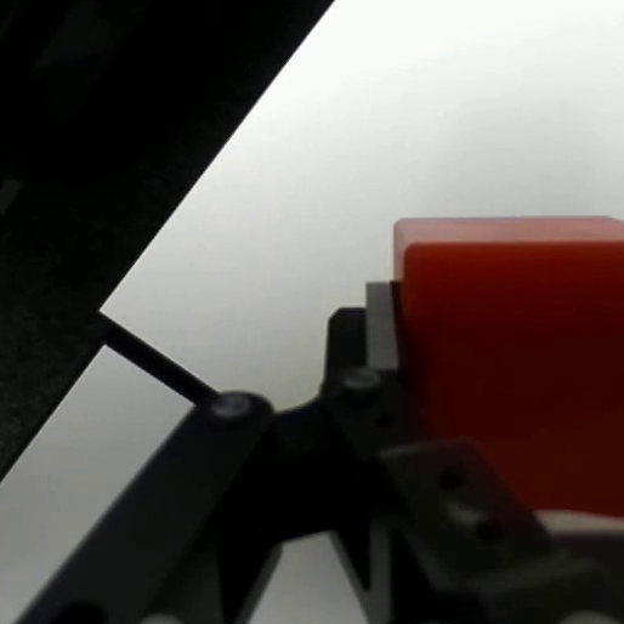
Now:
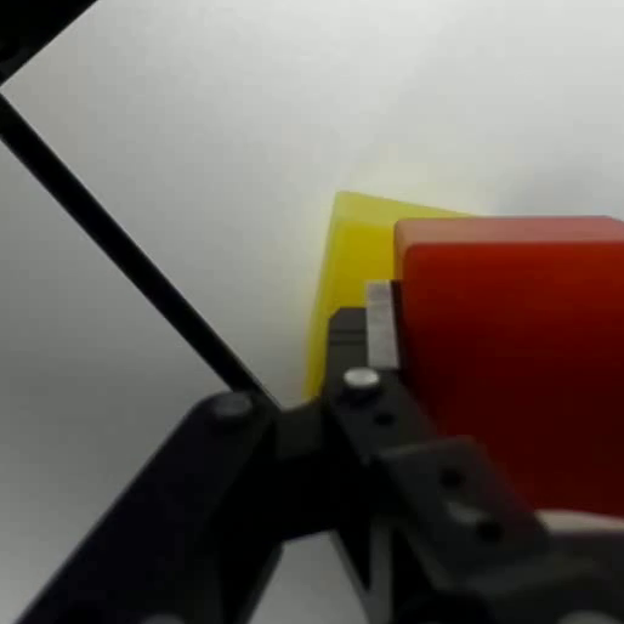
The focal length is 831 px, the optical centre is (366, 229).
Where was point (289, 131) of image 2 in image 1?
[330, 288]
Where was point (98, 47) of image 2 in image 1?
[170, 260]
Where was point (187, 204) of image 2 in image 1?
[263, 362]
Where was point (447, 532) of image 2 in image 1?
on the gripper
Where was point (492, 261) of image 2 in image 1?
moved
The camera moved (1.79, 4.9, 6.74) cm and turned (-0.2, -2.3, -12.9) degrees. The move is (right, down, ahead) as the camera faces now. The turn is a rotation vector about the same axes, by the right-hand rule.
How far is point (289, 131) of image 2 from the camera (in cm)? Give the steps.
In image 1: (330, 288)
Lens distortion: small
With the camera's turn undone = (330, 288) rotated by (0.2, 2.3, 12.9) degrees = (351, 279)
Disparity in y = 279 − 131 = 148 px
Pixels from centre = 279 − 229 = 50 px
Depth = (focal length × move down − pixels from centre × move ahead) / disparity = (831 × 4.9 − 50 × 6.74) / 148 = (4071.9 − 337) / 148 = 3734.9 / 148 = 25.2 cm
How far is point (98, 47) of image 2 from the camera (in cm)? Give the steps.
In image 1: (170, 260)
Lens distortion: small
With the camera's turn undone = (170, 260) rotated by (0.2, 2.3, 12.9) degrees = (203, 216)
Disparity in y = 216 − 47 = 169 px
Pixels from centre = 216 − 229 = -13 px
Depth = (focal length × move down − pixels from centre × move ahead) / disparity = (831 × 4.9 − (-13) × 6.74) / 169 = (4071.9 − (-87.62)) / 169 = 4159.52 / 169 = 24.6 cm
